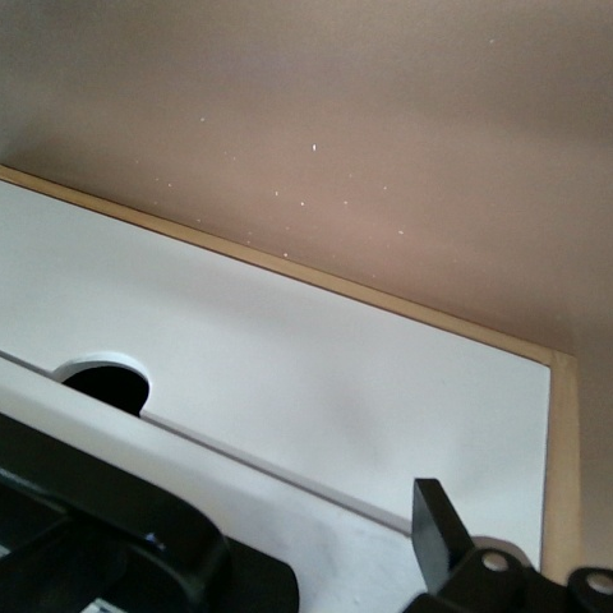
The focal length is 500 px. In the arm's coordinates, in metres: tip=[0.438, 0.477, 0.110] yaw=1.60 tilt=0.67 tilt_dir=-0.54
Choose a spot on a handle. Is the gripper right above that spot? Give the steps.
Handle: at (84, 510)
Spot straight below the gripper: (287, 457)
Error right in the picture ~ -0.031 m
Error up in the picture ~ 0.032 m (measured parallel to the ground, though from here the point appears below the landing spot)
Picture right, in the arm's axes = (cos(yaw), sin(yaw)) = (cos(1.60), sin(1.60)) = (-0.029, 1.000)
Picture up, in the arm's axes = (-sin(yaw), cos(yaw)) = (-1.000, -0.029)
Move = error right * picture right + error up * picture up = -0.031 * (-0.029, 1.000) + 0.032 * (-1.000, -0.029) = (-0.031, -0.032) m
New position = tip + move = (0.438, 0.477) + (-0.031, -0.032) = (0.407, 0.445) m
Distance to move = sqrt((-0.031)**2 + (-0.032)**2) = 0.045 m
Lined up (within 0.02 m)? 0.045 >= 0.02, so no
